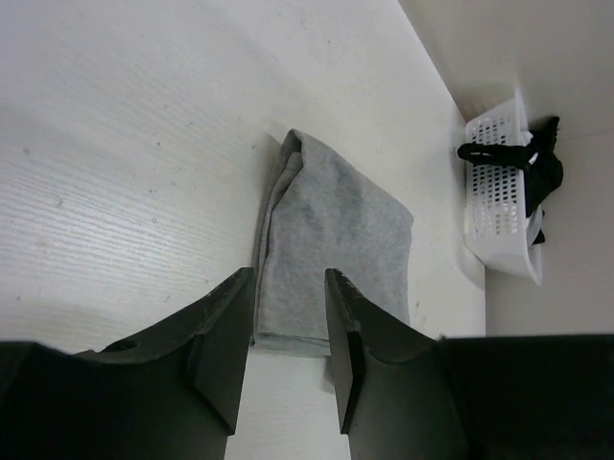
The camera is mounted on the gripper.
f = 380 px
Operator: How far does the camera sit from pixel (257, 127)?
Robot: ~28.5 cm
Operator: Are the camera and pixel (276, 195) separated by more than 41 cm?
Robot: nope
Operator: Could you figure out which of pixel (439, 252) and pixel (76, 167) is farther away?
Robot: pixel (439, 252)
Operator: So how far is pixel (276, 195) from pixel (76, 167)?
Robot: ~13.7 cm
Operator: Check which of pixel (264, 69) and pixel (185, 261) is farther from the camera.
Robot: pixel (264, 69)
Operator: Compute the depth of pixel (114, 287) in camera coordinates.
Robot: ~19.2 cm
